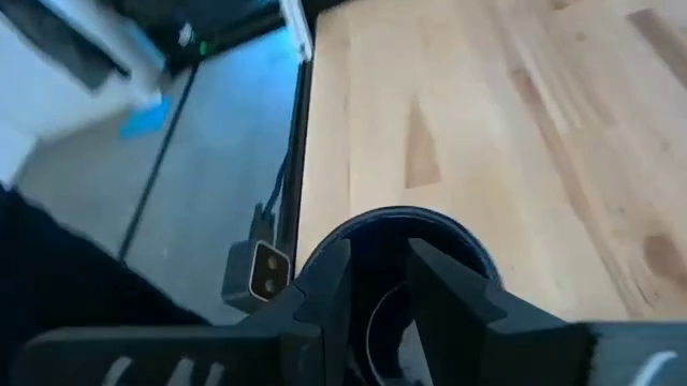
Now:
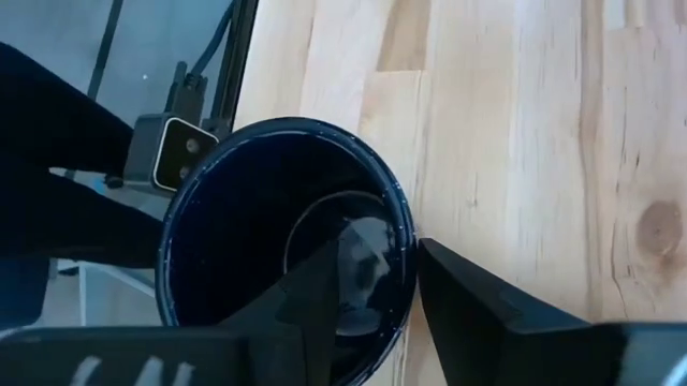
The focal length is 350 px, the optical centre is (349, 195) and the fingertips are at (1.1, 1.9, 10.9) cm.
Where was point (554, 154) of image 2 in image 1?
[558, 219]
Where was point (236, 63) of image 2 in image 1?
[291, 206]
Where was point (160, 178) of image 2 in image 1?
[254, 289]
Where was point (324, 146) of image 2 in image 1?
[407, 226]
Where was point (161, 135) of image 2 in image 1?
[253, 254]
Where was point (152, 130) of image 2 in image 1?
[244, 252]
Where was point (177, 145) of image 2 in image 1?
[262, 262]
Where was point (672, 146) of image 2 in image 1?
[640, 197]
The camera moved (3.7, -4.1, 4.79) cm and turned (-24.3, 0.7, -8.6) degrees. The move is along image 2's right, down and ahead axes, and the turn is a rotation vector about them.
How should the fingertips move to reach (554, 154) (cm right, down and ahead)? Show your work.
Same point in image 1: (558, 219)
Lens distortion: small
Corrected for the turn = (558, 219) rotated by (24.3, -0.7, 8.6) degrees = (566, 99)
Parallax in y = 99 - 154 = -55 px
Pixels from centre = 99 - 195 = -96 px
Depth = (focal length * move down - pixels from centre * move ahead) / parallax = (350 * (-4.1) - (-96) * 4.79) / (-55) = (-1435 - (-459.84)) / (-55) = -975.16 / (-55) = 17.7 cm
Right of the camera = (x - centre x) * depth / focal length = (554 - 349) * 17.7 / 350 = 10.4 cm
Down from the camera = (y - centre y) * depth / focal length = (154 - 195) * 17.7 / 350 = -2.1 cm
Offset = (right, down, depth) - fingertips = (10.4, -2.1, 17.7) - (1.1, 1.9, 10.9) = (9.3, -4.0, 6.8) cm
Is that point where the fingertips would close? no
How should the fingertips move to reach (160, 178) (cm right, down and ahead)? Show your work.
Same point in image 1: (254, 289)
Lens distortion: small
Corrected for the turn = (254, 289) rotated by (24.3, -0.7, 8.6) degrees = (249, 123)
Parallax in x = 249 - 160 = 89 px
Pixels from centre = 249 - 349 = -100 px
Depth = (focal length * move right - pixels from centre * move ahead) / parallax = (350 * 3.7 - (-100) * 4.79) / 89 = (1295 - (-479)) / 89 = 1774 / 89 = 19.9 cm
Right of the camera = (x - centre x) * depth / focal length = (160 - 349) * 19.9 / 350 = -10.7 cm
Down from the camera = (y - centre y) * depth / focal length = (178 - 195) * 19.9 / 350 = -1.0 cm
Offset = (right, down, depth) - fingertips = (-10.7, -1.0, 19.9) - (1.1, 1.9, 10.9) = (-11.8, -2.9, 9.0) cm
Is that point where the fingertips would close? no
